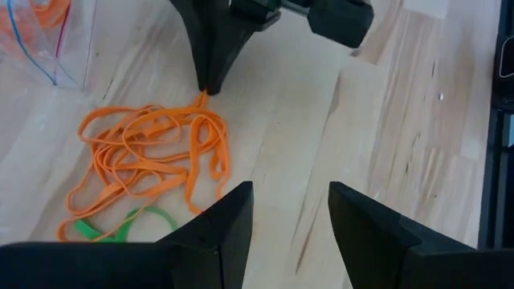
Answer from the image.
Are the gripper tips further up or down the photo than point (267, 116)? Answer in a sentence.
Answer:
The gripper tips are further down in the photo.
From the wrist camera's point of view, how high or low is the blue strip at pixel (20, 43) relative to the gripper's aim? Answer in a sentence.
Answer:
To bring the jaws onto the blue strip at pixel (20, 43) vertically in the wrist view, the gripper should travel 63 mm up.
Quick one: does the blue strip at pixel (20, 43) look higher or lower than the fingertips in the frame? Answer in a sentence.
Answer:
The blue strip at pixel (20, 43) is higher in the frame.
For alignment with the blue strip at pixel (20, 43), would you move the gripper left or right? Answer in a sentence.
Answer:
From the hand's current position, the blue strip at pixel (20, 43) is to the left.
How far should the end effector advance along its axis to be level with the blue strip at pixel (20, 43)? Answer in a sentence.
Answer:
The axial distance from the jaws to the blue strip at pixel (20, 43) is 130 mm.
